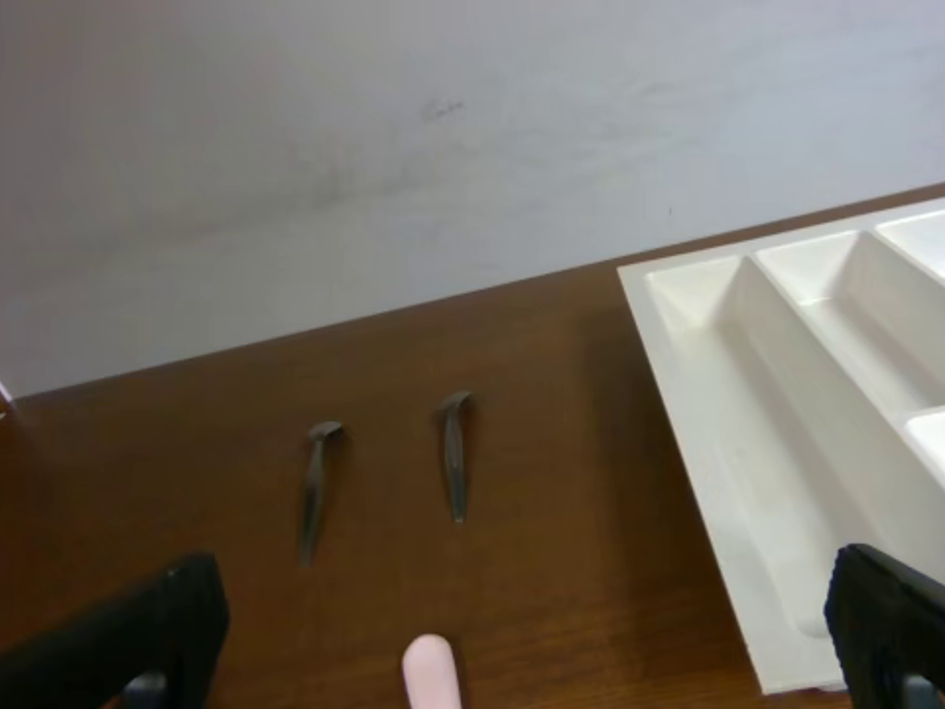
how far in front of the tool tip is the shiny metal cutlery handle seen at 453,426, along the approach
Spell it out.
thirty centimetres
The shiny metal cutlery handle seen at 453,426 - right of the hand or not?
no
